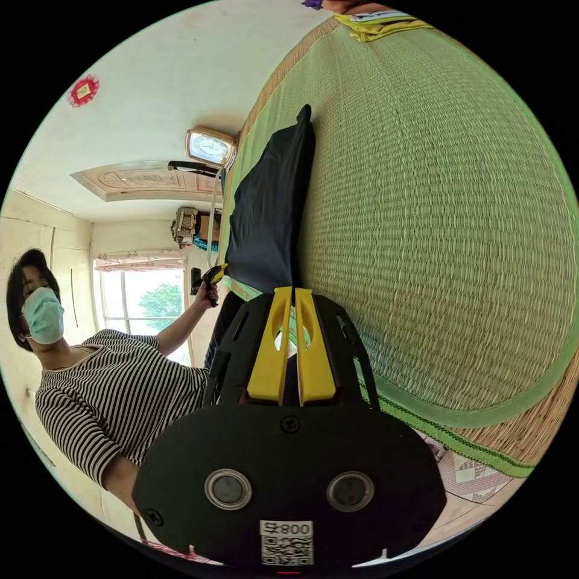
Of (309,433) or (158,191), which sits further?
(158,191)

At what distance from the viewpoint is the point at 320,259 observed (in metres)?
0.20

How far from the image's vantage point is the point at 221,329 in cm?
65.2

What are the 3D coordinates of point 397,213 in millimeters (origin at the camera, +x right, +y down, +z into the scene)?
(92, -68, 113)

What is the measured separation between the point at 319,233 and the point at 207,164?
1626 mm

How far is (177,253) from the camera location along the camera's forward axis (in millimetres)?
2889

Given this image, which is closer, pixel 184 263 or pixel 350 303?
pixel 350 303

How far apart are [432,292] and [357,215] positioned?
0.339ft

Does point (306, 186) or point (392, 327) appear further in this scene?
point (306, 186)

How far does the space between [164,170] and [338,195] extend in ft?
7.08

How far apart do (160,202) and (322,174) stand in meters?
2.91

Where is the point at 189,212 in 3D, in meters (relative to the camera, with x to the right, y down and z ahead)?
(-1.571, -1.341, 2.241)

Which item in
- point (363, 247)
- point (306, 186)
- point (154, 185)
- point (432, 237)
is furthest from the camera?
point (154, 185)

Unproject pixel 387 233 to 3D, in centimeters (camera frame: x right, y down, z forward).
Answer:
(8.6, -5.3, 12.4)

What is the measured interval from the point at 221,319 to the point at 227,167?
126.3 cm

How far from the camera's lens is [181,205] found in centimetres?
214.9

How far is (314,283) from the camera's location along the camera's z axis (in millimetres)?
217

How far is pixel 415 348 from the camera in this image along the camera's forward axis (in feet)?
0.34

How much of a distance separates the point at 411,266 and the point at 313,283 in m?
0.13

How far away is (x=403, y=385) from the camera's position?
10.6 cm

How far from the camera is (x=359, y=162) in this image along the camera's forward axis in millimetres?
138

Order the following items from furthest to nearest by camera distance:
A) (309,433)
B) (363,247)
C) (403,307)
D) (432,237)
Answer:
(363,247) > (403,307) > (432,237) > (309,433)

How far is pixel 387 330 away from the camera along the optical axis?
12.5 cm
